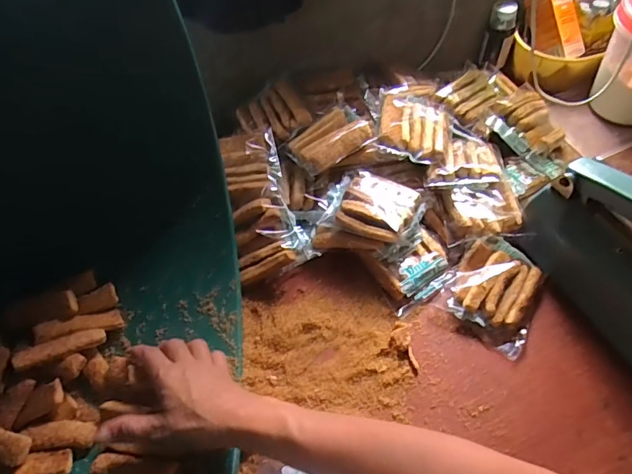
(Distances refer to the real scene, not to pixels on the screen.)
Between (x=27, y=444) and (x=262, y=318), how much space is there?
8.93 inches

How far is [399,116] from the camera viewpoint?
21.80 inches

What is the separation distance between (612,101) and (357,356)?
0.50 meters

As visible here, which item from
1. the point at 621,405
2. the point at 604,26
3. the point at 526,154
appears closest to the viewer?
the point at 621,405

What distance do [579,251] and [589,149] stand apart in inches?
8.17

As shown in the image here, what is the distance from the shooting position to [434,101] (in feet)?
1.92

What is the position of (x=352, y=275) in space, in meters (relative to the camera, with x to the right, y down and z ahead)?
(0.040, 0.043, 0.520)

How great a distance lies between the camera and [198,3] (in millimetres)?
505

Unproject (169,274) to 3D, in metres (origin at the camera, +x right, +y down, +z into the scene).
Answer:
(-0.154, 0.040, 0.497)

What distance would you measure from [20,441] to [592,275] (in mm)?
541

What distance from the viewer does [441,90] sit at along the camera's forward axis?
0.59 metres

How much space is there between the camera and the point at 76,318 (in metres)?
0.46

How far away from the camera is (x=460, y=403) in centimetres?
43.9

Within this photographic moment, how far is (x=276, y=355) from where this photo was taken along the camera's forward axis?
1.546 feet

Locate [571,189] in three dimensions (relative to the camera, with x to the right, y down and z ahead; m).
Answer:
(0.248, -0.047, 0.452)

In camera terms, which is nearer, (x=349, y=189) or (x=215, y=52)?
(x=349, y=189)

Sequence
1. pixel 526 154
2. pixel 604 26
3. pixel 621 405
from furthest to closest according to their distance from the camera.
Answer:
pixel 604 26, pixel 526 154, pixel 621 405

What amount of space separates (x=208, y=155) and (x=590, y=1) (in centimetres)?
57.4

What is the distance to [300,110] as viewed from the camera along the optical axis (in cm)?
56.9

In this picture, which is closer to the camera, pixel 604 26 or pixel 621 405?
pixel 621 405

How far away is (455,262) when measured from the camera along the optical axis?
512mm

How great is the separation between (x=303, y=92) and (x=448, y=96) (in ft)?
0.60

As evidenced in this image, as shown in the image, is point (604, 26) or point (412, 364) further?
point (604, 26)
